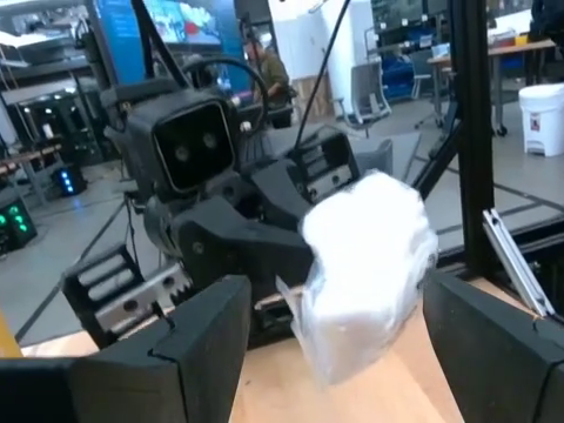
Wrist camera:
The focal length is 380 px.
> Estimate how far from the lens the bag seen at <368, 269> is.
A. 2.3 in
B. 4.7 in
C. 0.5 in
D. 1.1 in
B. 4.7 in
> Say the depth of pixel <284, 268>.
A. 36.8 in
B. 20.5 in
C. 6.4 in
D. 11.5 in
C. 6.4 in
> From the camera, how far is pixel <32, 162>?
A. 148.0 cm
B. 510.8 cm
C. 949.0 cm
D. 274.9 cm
B. 510.8 cm
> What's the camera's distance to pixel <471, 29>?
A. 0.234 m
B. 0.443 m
B. 0.443 m
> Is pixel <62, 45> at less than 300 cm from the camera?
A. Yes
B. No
B. No
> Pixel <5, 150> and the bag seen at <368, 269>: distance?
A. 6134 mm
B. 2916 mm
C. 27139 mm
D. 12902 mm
A. 6134 mm
